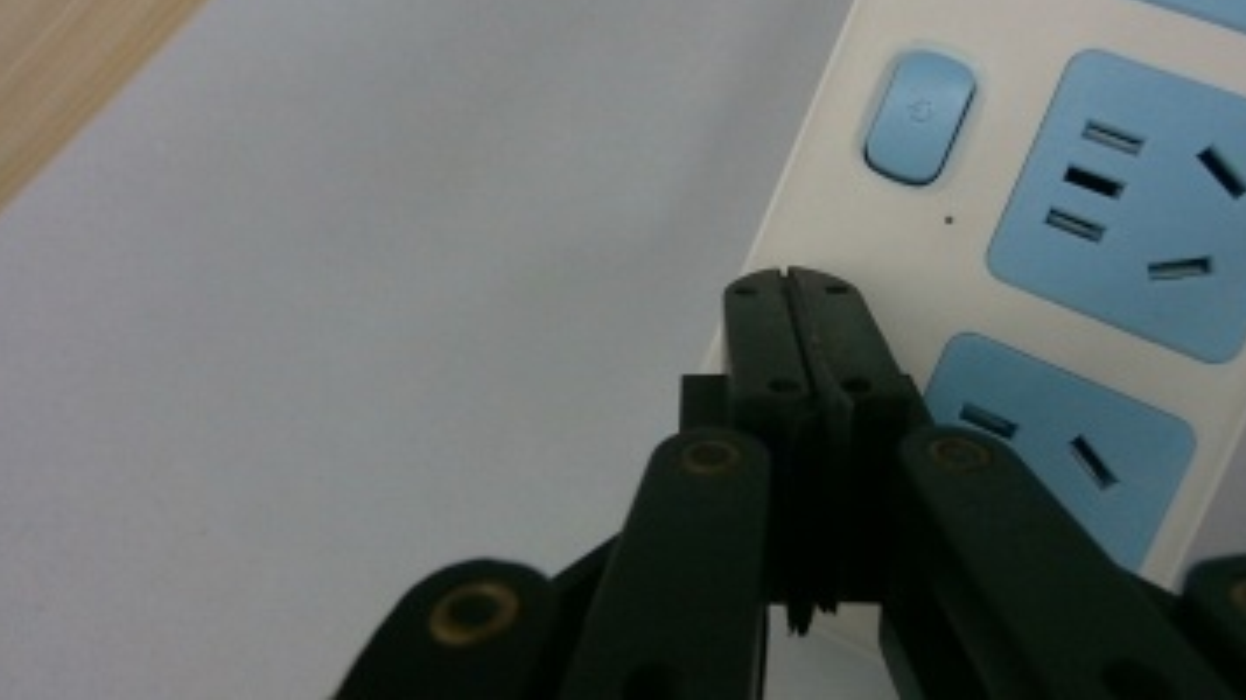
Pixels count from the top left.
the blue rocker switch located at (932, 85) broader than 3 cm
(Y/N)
N
